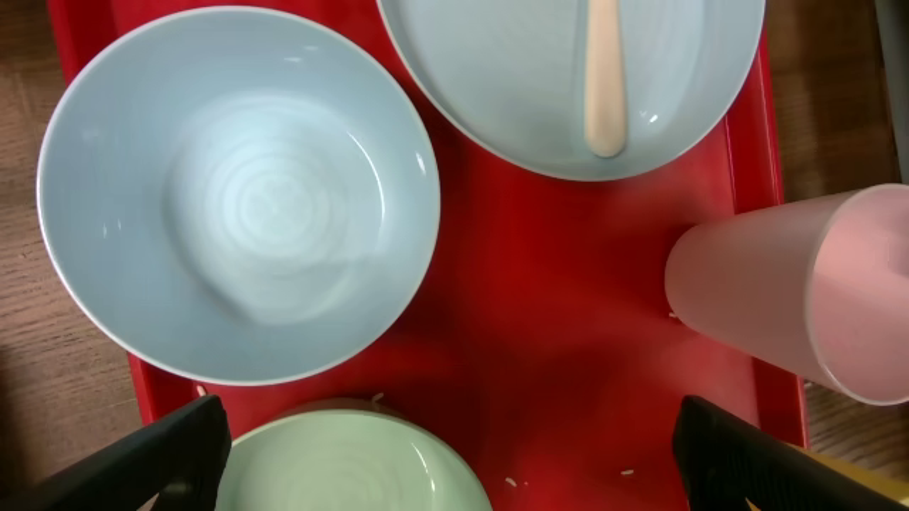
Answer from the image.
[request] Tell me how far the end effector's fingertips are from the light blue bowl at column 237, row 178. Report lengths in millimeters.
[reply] Approx. 141 millimeters.
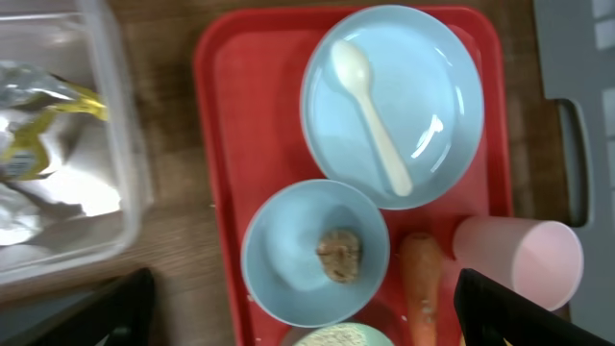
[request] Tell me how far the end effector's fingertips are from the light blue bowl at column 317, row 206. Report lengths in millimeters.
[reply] Approx. 191 millimeters.
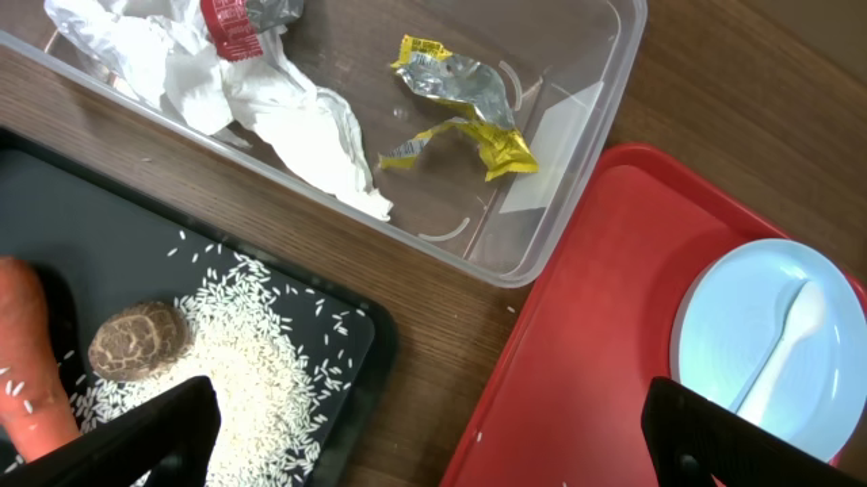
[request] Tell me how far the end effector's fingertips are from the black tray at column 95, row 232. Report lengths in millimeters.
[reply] Approx. 262 millimeters.
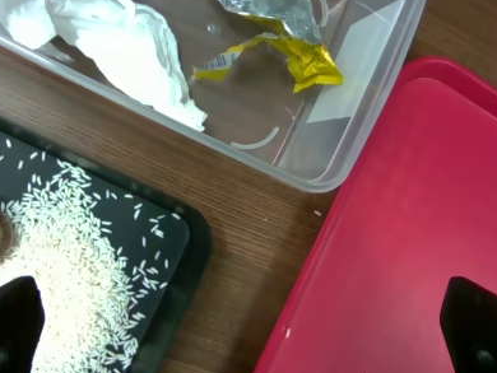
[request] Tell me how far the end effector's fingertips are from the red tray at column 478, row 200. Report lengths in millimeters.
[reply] Approx. 318 millimeters.
